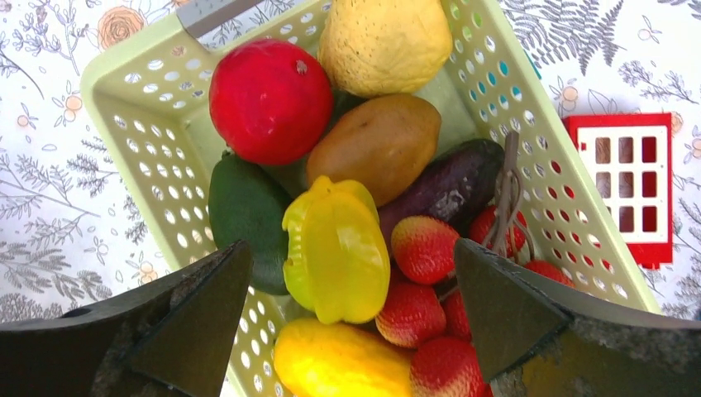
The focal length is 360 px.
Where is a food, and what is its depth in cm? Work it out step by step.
Location: (375, 150)
Opposite edges: (341, 118), (411, 182)
Size in the image = sqrt((411 - 341)^2 + (182 - 118)^2) = 95 px
Physical size: about 5.4 cm
Depth = focal length * physical size / size in the image = 360 * 5.4 / 95 = 20.5 cm
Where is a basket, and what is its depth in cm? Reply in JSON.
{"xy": [145, 84], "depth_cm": 20.4}
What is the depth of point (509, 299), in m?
0.096
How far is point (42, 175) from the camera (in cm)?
27.2
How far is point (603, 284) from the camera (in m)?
0.201
